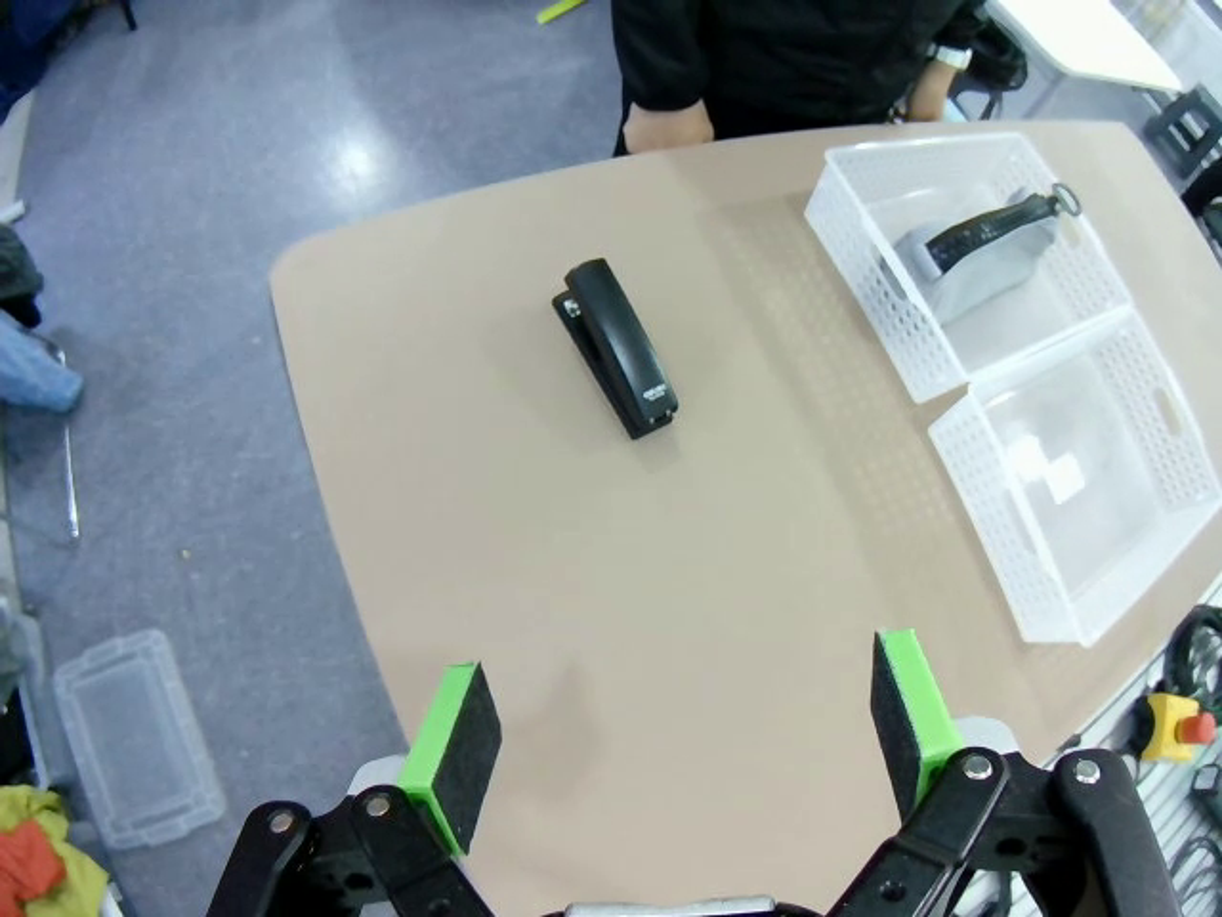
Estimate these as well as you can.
Measured from the camera, the black stapler at (596, 314) is forty-four centimetres away.
Lengthwise, the black stapler at (596, 314) comes in at around twelve centimetres.
